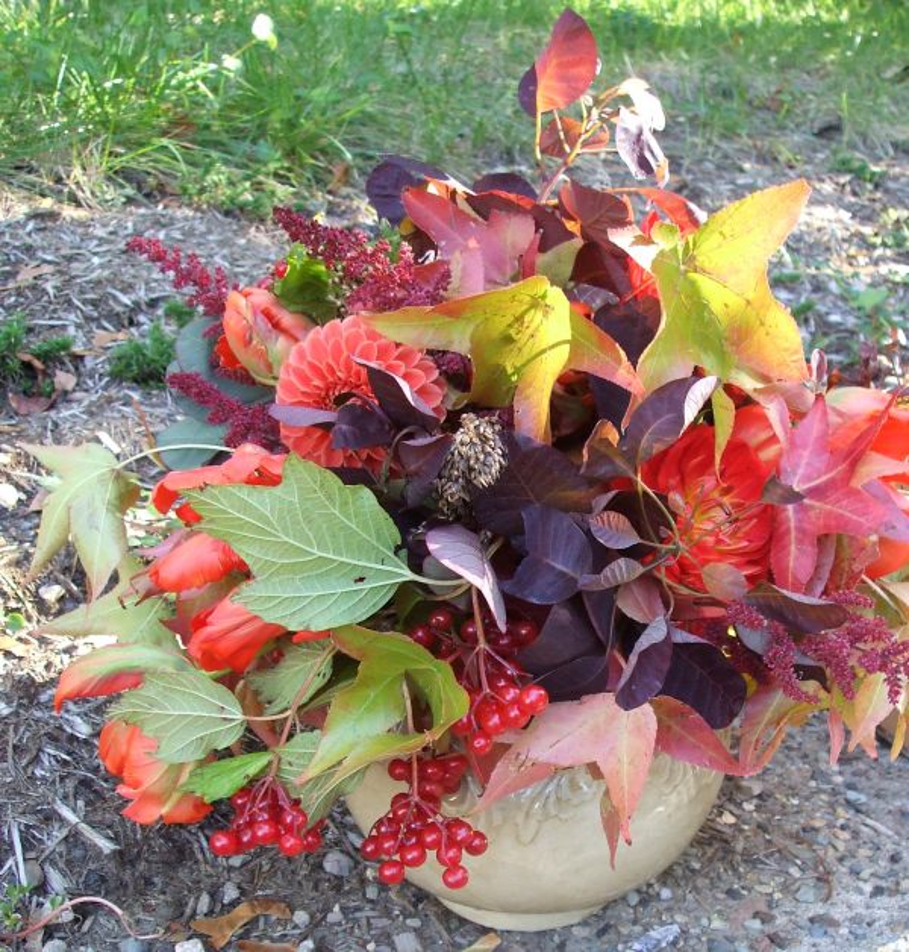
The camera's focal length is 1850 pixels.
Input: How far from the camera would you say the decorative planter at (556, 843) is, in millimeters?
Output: 942 millimeters
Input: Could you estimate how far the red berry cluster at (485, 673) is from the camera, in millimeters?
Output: 813 millimeters
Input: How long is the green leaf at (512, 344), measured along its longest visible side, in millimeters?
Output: 119 millimeters
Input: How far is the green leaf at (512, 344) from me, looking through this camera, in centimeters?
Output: 81.4 centimeters
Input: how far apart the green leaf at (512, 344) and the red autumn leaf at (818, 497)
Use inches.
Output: 5.9 inches
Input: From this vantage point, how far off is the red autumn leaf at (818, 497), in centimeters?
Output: 79.9 centimeters
